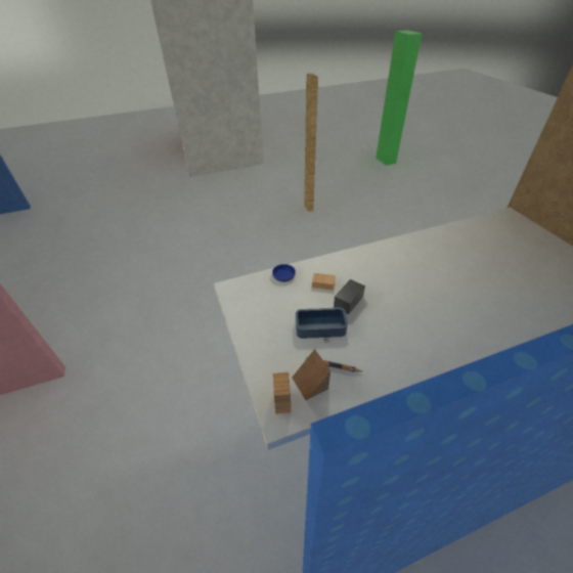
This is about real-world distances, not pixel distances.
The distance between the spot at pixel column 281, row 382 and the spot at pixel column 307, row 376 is 84 mm.
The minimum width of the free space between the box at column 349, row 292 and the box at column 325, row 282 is 35 mm.
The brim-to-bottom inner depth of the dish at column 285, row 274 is 16 mm.
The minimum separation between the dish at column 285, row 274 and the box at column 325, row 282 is 55 mm.
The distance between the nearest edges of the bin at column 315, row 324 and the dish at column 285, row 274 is 142 mm.
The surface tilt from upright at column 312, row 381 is 39 deg.
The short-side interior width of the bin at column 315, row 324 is 60 mm.
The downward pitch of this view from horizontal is 43 deg.
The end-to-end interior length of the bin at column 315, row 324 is 119 mm.
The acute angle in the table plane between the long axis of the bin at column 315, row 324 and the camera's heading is 89 deg.
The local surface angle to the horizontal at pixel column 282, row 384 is 0 deg.
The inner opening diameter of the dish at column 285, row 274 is 68 mm.
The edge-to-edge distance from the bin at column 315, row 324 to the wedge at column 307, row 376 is 87 mm.
